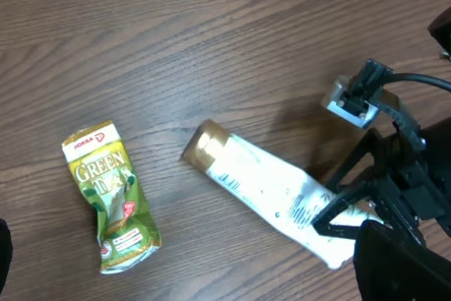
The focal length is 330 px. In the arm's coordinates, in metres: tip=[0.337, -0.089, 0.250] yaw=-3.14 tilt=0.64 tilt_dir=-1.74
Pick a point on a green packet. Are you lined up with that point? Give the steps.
Green packet: at (99, 161)
Going straight down, the gripper lands at: (146, 195)
Offset right in the picture ≈ -0.045 m
Offset up in the picture ≈ 0.031 m
Picture right, in the arm's axes = (cos(yaw), sin(yaw)) = (cos(-3.14), sin(-3.14)) = (-1.000, -0.002)
Picture up, in the arm's axes = (-sin(yaw), cos(yaw)) = (0.002, -1.000)
Move = offset right · picture right + offset up · picture up = -0.045 · (-1.000, -0.002) + 0.031 · (0.002, -1.000) = (0.045, -0.031) m
Target = tip + move = (0.337, -0.089) + (0.045, -0.031) = (0.382, -0.120) m
Distance to move = √(0.045² + (-0.031)²) = 0.055 m
Lined up (within 0.02 m)? 0.055 ≥ 0.02, so no
